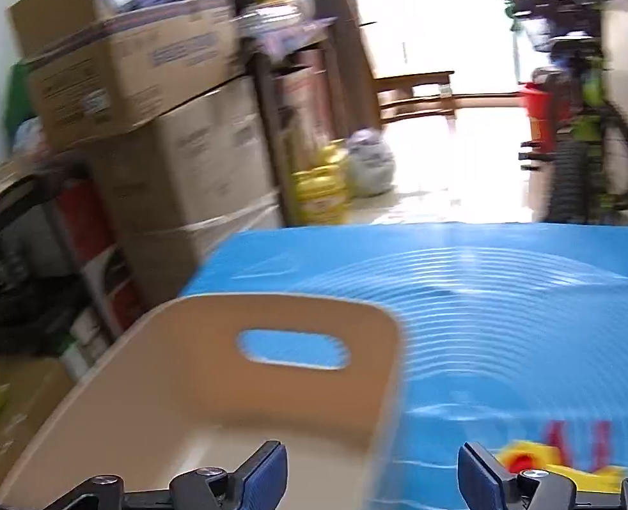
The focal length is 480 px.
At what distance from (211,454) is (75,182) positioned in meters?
0.938

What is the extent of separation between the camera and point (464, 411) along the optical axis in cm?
34.1

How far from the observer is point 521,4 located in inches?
44.25

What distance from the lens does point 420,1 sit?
9.069 ft

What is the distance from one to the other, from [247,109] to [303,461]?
1.070 metres

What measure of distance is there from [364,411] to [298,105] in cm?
144.7

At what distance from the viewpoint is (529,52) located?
2.724 m

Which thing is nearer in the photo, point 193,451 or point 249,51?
point 193,451

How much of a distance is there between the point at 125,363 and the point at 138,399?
0.030 metres

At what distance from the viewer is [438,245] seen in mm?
567

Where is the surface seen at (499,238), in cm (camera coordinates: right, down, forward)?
(22.4, -2.6, 55.6)

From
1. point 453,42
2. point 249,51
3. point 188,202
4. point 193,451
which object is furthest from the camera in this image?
point 453,42

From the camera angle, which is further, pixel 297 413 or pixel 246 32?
pixel 246 32

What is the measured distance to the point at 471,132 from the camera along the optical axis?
2.474 m

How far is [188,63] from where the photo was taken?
995mm

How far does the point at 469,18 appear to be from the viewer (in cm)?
275.6

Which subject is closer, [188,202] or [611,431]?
[611,431]

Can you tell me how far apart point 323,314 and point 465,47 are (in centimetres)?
309.0

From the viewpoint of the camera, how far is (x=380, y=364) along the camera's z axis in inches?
11.81

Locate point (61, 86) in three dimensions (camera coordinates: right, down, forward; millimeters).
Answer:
(-522, -363, 843)

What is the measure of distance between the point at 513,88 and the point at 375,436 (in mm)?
3140

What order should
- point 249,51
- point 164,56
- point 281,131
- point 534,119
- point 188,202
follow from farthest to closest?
point 534,119 → point 281,131 → point 249,51 → point 188,202 → point 164,56

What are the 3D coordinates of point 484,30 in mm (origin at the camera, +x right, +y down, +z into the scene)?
(1042, -1524, 2769)
